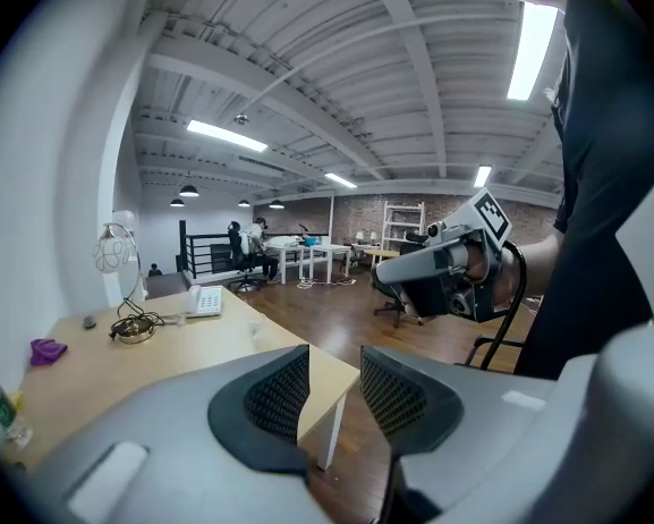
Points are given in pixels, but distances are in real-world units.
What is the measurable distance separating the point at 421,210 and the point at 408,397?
479.2 cm

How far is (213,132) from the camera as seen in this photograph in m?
1.70

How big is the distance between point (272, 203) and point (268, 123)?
322.6 cm

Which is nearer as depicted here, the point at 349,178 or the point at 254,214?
the point at 349,178

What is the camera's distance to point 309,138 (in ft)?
10.08

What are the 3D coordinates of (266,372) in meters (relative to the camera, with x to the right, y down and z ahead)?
(-0.026, 0.047, 0.064)

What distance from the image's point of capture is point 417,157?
314.4cm

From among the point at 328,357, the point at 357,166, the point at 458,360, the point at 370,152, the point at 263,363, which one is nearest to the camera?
the point at 263,363

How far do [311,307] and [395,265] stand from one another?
2.45m

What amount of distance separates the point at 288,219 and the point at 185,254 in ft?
11.52

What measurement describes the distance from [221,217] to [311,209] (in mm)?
3143

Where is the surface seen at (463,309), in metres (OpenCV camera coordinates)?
(0.169, 0.058, 0.174)

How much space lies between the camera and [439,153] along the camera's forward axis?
96.14 inches

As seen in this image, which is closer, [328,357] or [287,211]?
[328,357]

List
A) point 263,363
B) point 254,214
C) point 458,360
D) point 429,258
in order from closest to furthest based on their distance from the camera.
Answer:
point 263,363 < point 429,258 < point 458,360 < point 254,214

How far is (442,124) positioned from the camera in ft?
5.42

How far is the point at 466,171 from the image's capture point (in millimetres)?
3083

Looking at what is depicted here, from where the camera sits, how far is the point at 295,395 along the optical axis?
0.260ft

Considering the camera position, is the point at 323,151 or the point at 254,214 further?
the point at 254,214

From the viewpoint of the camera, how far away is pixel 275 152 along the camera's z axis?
12.165ft

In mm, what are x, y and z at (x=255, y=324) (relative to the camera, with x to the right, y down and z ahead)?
(-248, 217, 548)

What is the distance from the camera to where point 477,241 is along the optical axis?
0.16 m

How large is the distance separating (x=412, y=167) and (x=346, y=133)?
2.06m
